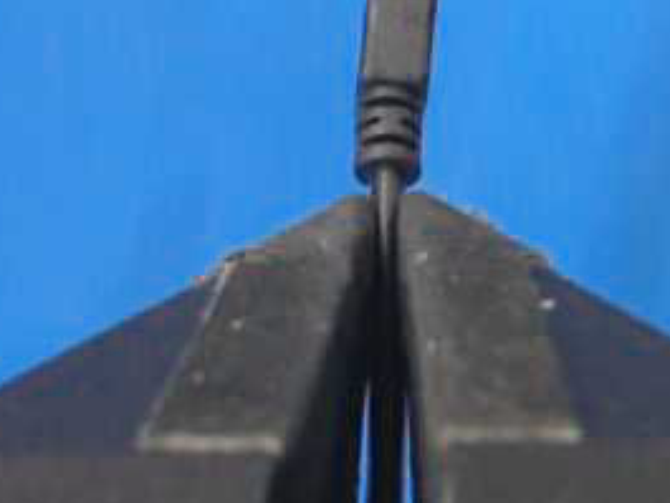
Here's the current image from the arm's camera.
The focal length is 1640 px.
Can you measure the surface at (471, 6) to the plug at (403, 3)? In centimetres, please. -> about 8.6 centimetres
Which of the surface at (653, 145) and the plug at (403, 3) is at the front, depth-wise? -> the plug at (403, 3)
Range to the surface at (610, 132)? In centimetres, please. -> about 24.2 centimetres
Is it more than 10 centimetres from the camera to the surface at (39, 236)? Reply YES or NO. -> YES
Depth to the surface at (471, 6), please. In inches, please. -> about 9.8 inches
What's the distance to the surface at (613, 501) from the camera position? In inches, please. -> about 3.1 inches
